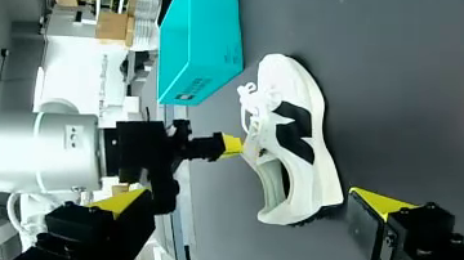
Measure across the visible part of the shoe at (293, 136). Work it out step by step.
Actual span ≈ 12.2 cm
Edges: (243, 147), (323, 131)
Span in the image = √((323 − 243)² + (147 − 131)²) = 82 px
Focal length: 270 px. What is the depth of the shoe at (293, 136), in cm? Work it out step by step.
Depth = focal length × actual span / span in the image = 270 × 12.2 / 82 = 40.2 cm
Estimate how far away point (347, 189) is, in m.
0.361
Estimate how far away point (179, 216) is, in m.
1.294
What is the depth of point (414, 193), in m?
0.269
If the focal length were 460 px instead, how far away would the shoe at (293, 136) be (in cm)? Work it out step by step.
Depth = focal length × actual span / span in the image = 460 × 12.2 / 82 = 68.4 cm
